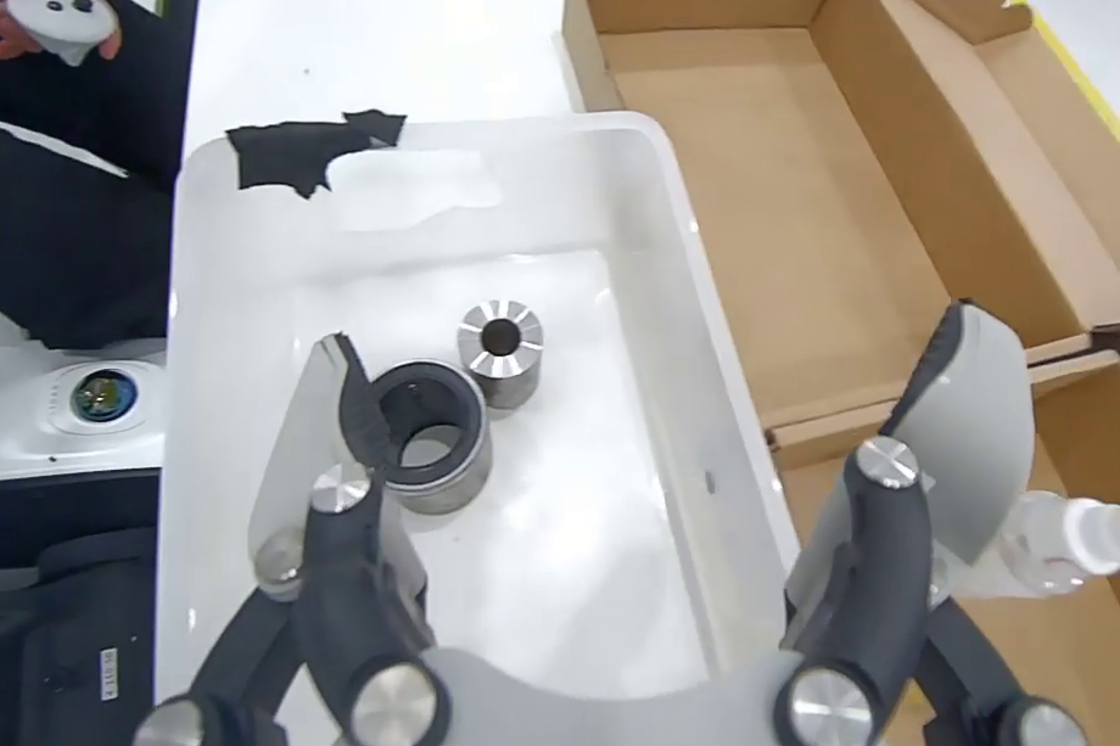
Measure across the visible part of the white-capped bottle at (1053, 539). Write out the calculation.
Physical size ~ 3.7 cm
Opposite edges: (1050, 491), (1058, 594)
Size in the image = sqrt((1058 - 1050)**2 + (594 - 491)**2) = 103 px
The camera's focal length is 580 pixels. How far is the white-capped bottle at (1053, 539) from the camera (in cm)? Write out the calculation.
Depth = focal length * physical size / size in the image = 580 * 3.7 / 103 = 20.8 cm
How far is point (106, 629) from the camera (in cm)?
48.0
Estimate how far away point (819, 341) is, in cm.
34.1
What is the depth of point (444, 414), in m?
0.255
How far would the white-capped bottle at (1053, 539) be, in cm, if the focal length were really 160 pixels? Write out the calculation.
Depth = focal length * physical size / size in the image = 160 * 3.7 / 103 = 5.7 cm
